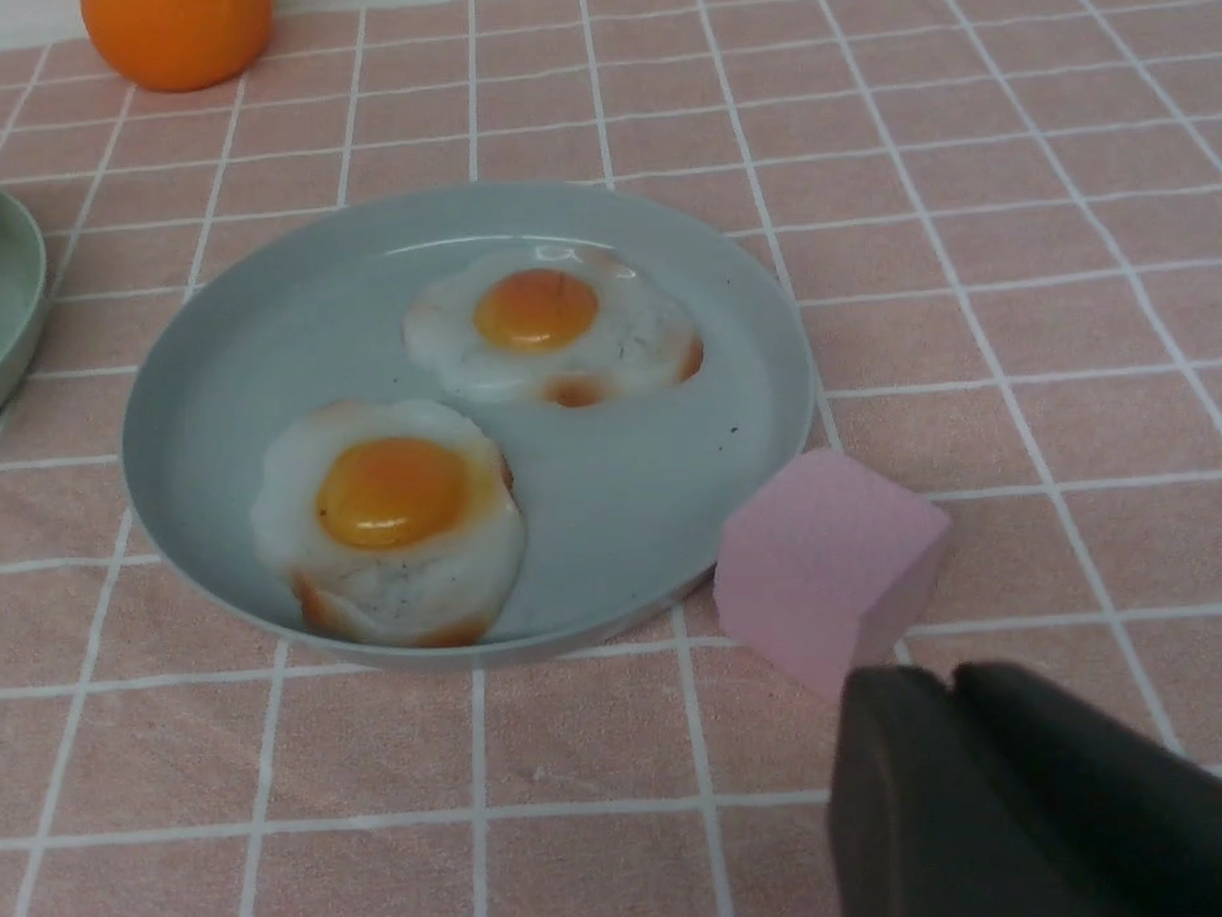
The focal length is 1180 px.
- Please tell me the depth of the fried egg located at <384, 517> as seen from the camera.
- 296 mm
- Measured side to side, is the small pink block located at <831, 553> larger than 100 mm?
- nope
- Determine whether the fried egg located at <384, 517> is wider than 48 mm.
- yep
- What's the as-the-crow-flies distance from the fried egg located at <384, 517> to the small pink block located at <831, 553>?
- 110 mm
